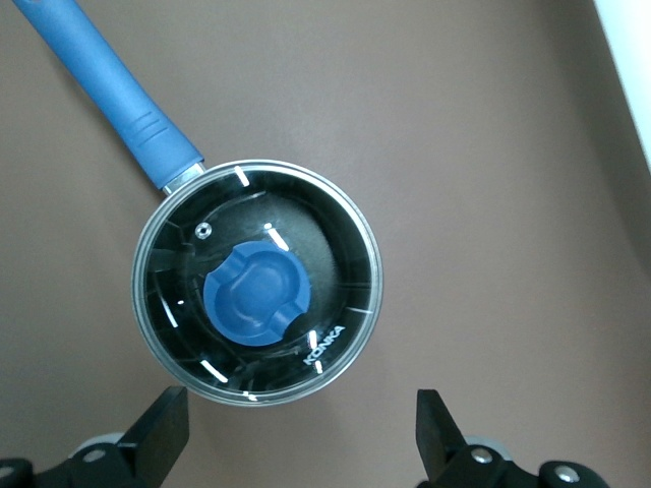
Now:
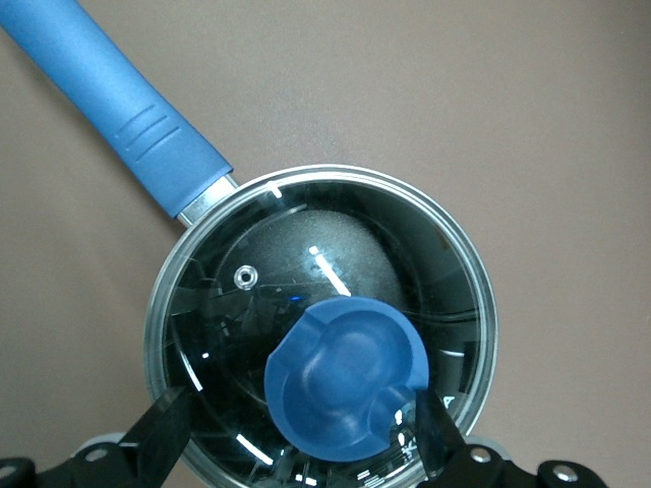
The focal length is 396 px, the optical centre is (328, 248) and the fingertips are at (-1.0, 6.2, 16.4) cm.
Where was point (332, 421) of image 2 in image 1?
[247, 322]
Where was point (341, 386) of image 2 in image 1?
[255, 300]
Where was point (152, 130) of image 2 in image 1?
[149, 128]
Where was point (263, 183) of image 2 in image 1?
[222, 169]
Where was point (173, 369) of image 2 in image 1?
[154, 310]
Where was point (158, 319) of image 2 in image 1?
[140, 264]
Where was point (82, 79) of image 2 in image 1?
[102, 88]
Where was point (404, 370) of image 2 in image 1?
[294, 294]
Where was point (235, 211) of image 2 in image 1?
[201, 188]
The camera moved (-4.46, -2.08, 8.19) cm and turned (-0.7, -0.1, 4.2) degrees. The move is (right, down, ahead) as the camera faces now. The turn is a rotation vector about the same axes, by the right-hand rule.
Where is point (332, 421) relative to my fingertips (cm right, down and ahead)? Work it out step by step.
Same point in image 1: (247, 322)
Lens distortion: small
With the camera's turn undone = (247, 322) rotated by (0.7, 0.1, -4.2) degrees = (253, 323)
Parallax in y = 323 - 421 = -98 px
Pixels from centre = 323 - 248 = 75 px
Depth = (focal length × move down - pixels from centre × move ahead) / parallax = (396 × (-2.08) - 75 × 8.19) / (-98) = (-823.68 - 614.25) / (-98) = -1437.93 / (-98) = 14.7 cm
Right of the camera = (x - centre x) × depth / focal length = (332 - 328) × 14.7 / 396 = 0.1 cm
Down from the camera = (y - centre y) × depth / focal length = (421 - 248) × 14.7 / 396 = 6.4 cm
Offset = (right, down, depth) - fingertips = (0.1, 6.4, 14.7) - (-1.0, 6.2, 16.4) = (1.1, 0.2, -1.7) cm
Is that point where the fingertips would close? yes
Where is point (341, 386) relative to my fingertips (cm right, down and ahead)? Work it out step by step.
Same point in image 1: (255, 300)
Lens distortion: small
With the camera's turn undone = (255, 300) rotated by (0.7, 0.1, -4.2) degrees = (260, 300)
Parallax in y = 300 - 386 = -86 px
Pixels from centre = 300 - 248 = 52 px
Depth = (focal length × move down - pixels from centre × move ahead) / parallax = (396 × (-2.08) - 52 × 8.19) / (-86) = (-823.68 - 425.88) / (-86) = -1249.56 / (-86) = 14.5 cm
Right of the camera = (x - centre x) × depth / focal length = (341 - 328) × 14.5 / 396 = 0.5 cm
Down from the camera = (y - centre y) × depth / focal length = (386 - 248) × 14.5 / 396 = 5.1 cm
Offset = (right, down, depth) - fingertips = (0.5, 5.1, 14.5) - (-1.0, 6.2, 16.4) = (1.5, -1.1, -1.9) cm
Is that point where the fingertips would close? maybe
